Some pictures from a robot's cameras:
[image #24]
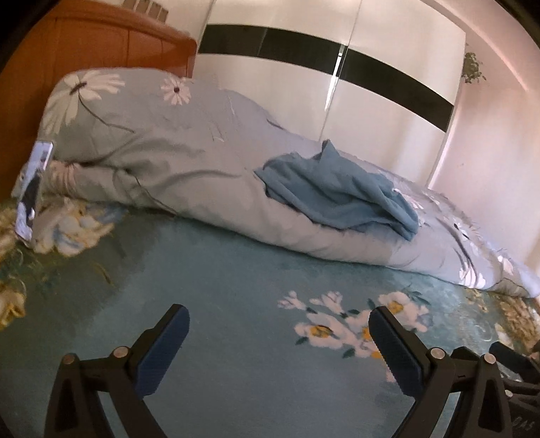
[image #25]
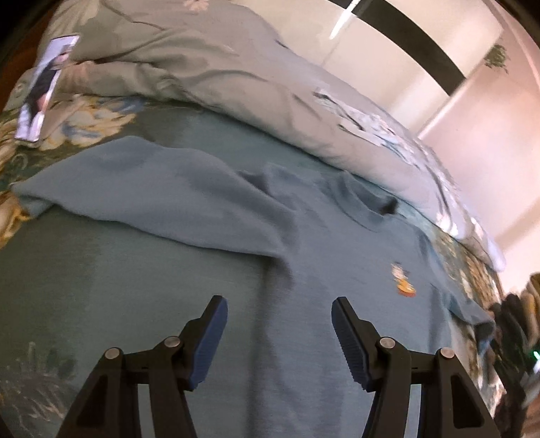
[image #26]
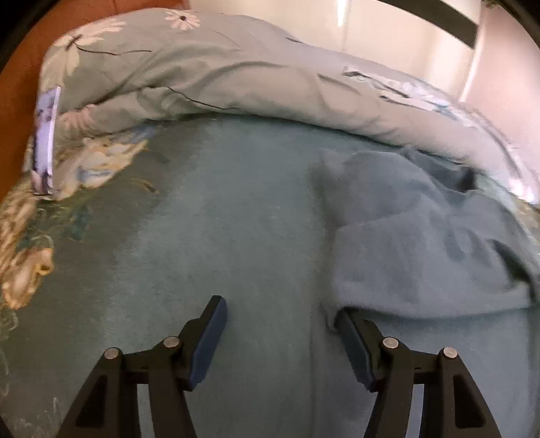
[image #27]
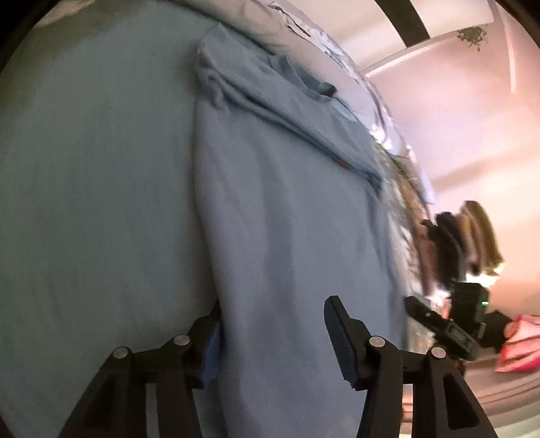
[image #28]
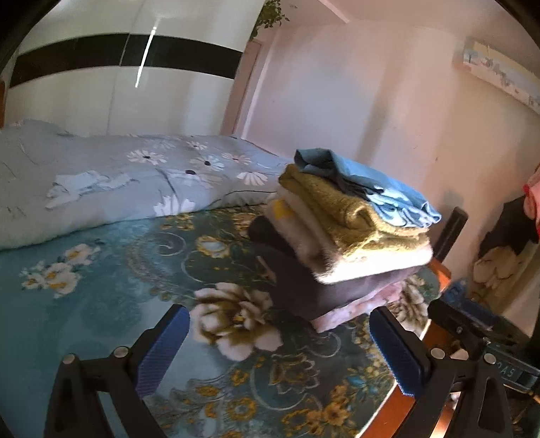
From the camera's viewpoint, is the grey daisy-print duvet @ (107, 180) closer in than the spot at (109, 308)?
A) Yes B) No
B

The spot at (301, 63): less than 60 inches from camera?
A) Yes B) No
B

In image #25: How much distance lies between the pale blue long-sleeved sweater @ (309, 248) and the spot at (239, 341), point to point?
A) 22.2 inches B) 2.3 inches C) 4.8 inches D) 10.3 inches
C

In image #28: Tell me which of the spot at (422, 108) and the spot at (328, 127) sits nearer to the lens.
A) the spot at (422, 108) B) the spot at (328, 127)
A

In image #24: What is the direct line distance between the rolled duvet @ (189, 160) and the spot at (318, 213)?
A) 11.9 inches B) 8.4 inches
B

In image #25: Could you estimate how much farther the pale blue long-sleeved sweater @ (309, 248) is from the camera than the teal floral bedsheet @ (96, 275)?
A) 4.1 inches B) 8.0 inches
A

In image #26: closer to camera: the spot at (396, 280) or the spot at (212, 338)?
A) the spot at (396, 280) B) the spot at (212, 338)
B

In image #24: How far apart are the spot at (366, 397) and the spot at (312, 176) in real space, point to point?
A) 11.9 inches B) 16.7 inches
A

